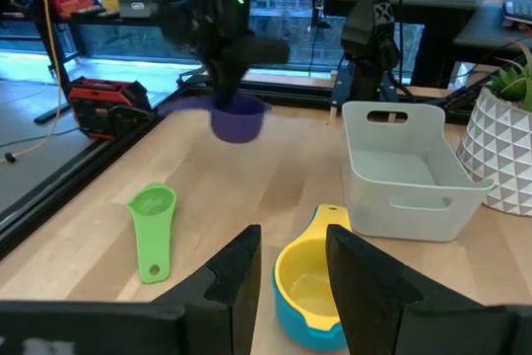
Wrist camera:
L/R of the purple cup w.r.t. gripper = Left
